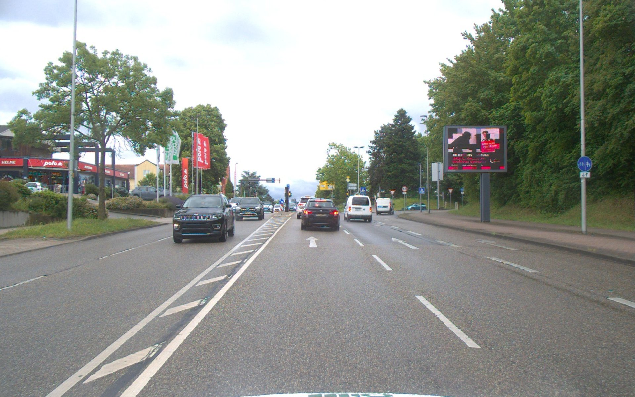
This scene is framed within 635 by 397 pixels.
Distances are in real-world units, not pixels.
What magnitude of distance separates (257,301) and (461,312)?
9.59ft

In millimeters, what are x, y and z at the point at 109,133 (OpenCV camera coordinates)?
(-11563, -3223, 29044)

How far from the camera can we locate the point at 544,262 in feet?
43.3

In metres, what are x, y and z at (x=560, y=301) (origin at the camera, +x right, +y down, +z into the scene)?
(3.71, 1.58, 8.35)

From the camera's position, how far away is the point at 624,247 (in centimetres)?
1591

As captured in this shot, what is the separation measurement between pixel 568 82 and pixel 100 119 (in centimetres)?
2695

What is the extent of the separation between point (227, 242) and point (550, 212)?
79.8ft

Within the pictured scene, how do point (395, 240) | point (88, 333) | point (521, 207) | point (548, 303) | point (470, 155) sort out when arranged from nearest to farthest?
point (88, 333)
point (548, 303)
point (395, 240)
point (470, 155)
point (521, 207)

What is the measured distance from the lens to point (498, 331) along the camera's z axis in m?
6.38

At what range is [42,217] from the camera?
3254cm

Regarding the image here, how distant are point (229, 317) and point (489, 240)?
1588 cm

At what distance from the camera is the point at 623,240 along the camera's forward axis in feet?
59.5

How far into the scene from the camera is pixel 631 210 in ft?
86.8

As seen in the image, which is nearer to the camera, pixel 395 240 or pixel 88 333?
pixel 88 333

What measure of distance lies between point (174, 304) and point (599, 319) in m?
5.84

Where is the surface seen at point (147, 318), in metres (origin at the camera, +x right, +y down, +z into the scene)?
(-2.19, 1.47, 6.68)

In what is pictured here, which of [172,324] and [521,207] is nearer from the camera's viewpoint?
[172,324]

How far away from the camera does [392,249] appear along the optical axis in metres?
16.5

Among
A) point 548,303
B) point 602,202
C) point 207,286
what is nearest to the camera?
point 548,303

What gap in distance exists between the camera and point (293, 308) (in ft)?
24.4

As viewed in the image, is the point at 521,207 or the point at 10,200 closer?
the point at 10,200

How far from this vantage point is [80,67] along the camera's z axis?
77.9 feet

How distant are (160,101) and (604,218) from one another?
2313cm
